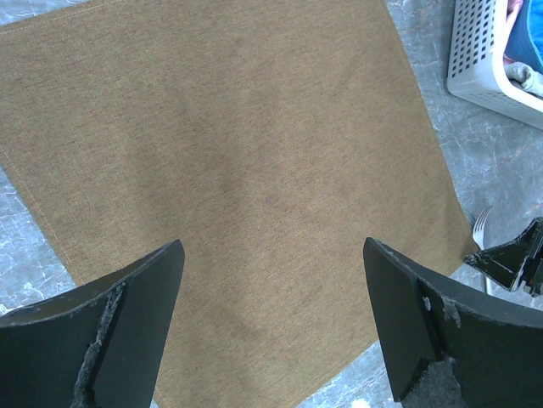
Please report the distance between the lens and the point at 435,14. 18.9 in
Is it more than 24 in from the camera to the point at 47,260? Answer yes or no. no
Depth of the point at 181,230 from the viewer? 13.5 in
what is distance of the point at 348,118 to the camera 16.6 in
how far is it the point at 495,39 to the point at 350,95 6.8 in
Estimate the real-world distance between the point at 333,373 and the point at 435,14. 20.4 in
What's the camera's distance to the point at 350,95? 16.7 in
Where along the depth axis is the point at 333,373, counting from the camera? 16.3 in
